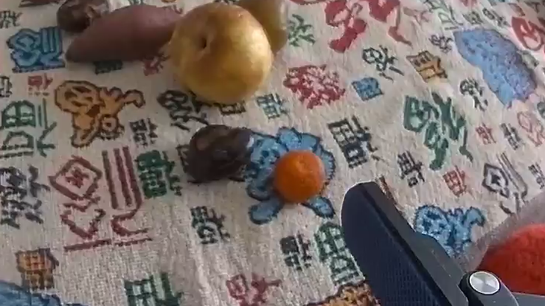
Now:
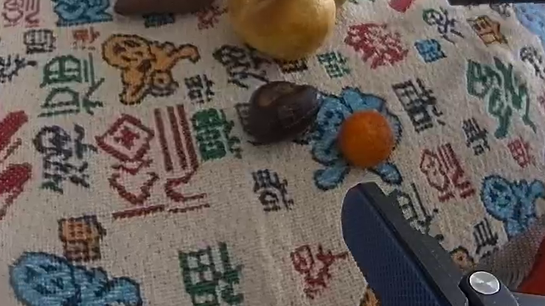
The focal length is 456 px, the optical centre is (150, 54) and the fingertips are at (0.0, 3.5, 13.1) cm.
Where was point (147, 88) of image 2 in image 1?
[96, 132]
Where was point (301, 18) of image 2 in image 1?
[236, 66]
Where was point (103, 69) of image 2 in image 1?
[55, 114]
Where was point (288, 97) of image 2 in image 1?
[223, 141]
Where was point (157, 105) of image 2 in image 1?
[105, 148]
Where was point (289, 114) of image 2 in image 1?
[223, 156]
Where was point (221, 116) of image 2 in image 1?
[163, 157]
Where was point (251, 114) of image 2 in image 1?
[191, 156]
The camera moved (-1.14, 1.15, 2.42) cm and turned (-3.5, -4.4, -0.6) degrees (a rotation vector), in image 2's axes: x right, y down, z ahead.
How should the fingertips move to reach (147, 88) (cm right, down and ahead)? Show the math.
In image 1: (96, 132)
Lens distortion: too large to triangulate
Depth by eye: about 27.4 cm
Right of the camera = (x - centre x) * depth / focal length = (147 - 150) * 27.4 / 456 = -0.2 cm
Down from the camera = (y - centre y) * depth / focal length = (88 - 54) * 27.4 / 456 = 2.0 cm
Offset = (right, down, depth) - fingertips = (-0.2, 2.0, 27.4) - (0.0, 3.5, 13.1) = (-0.2, -1.5, 14.3) cm
If I closed now, would that point be between the fingertips? no
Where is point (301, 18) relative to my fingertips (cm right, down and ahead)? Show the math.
In image 1: (236, 66)
Lens distortion: too large to triangulate
Depth by eye: about 24.9 cm
Right of the camera: about 8.5 cm
Down from the camera: about -2.0 cm
Offset = (right, down, depth) - fingertips = (8.5, -2.0, 24.9) - (0.0, 3.5, 13.1) = (8.5, -5.5, 11.8) cm
If I closed now, would that point be between the fingertips? no
